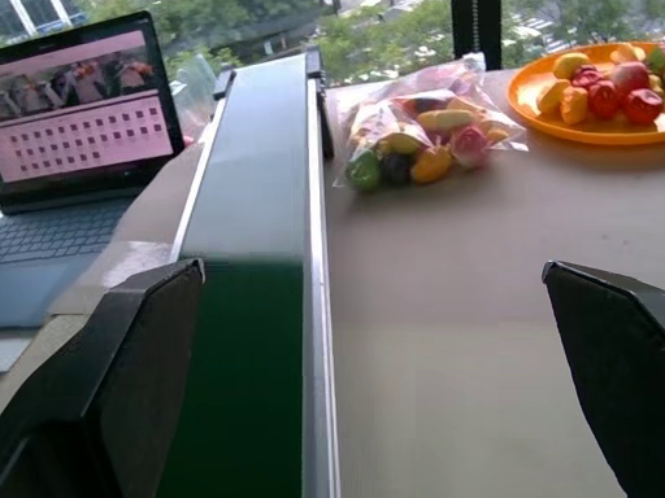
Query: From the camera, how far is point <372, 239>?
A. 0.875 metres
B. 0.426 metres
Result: B. 0.426 metres
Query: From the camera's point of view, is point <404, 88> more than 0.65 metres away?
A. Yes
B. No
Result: B. No
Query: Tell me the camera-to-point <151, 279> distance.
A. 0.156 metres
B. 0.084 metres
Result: B. 0.084 metres
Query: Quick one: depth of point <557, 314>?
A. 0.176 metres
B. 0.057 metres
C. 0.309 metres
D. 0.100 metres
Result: D. 0.100 metres
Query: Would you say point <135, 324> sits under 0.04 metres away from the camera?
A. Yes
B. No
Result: B. No
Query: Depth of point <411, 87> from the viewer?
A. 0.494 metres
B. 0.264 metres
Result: A. 0.494 metres
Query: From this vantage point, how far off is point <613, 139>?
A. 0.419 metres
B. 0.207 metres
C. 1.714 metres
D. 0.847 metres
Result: A. 0.419 metres
